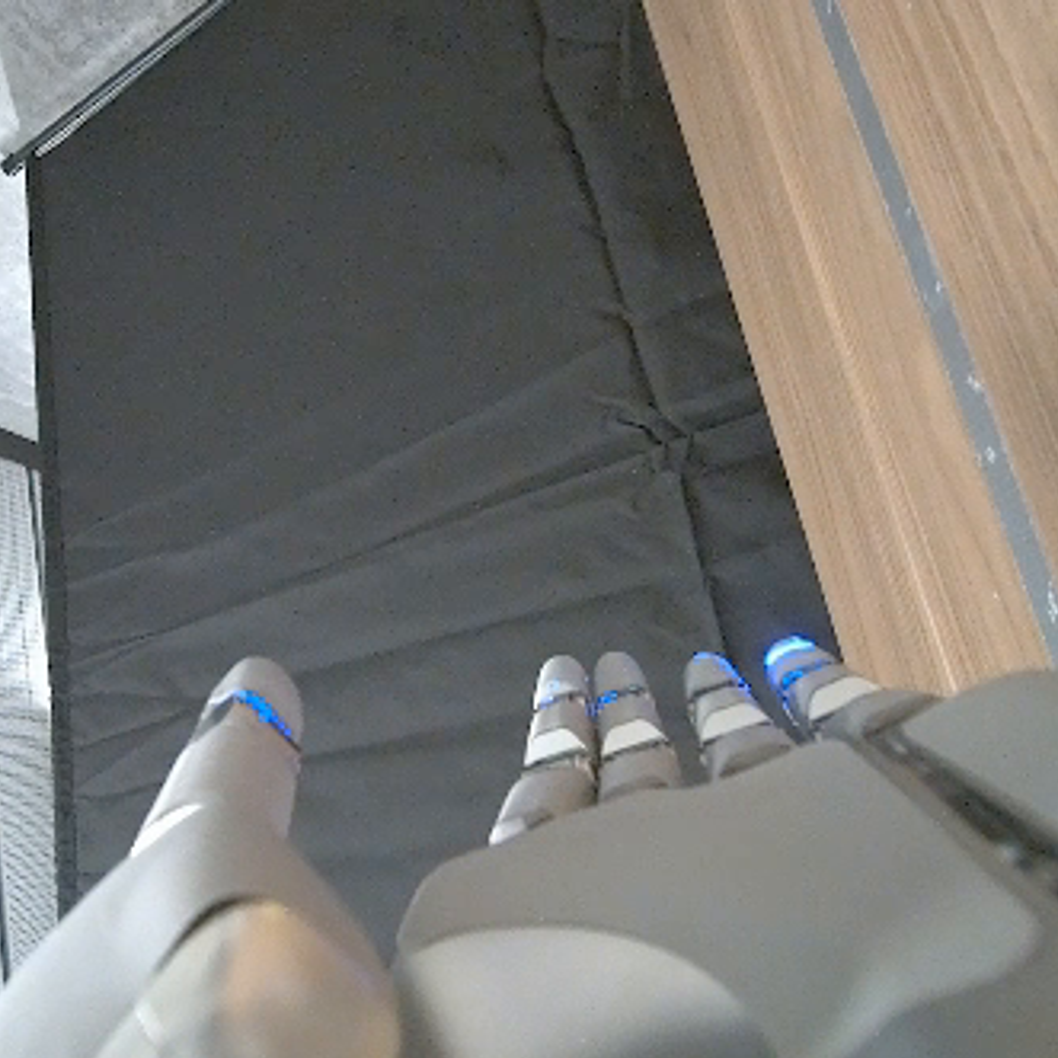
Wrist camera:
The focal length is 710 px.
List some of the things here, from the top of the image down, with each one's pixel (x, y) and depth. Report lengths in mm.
black fabric backdrop: [394, 356]; 759 mm
brown wooden panel: [915, 567]; 321 mm

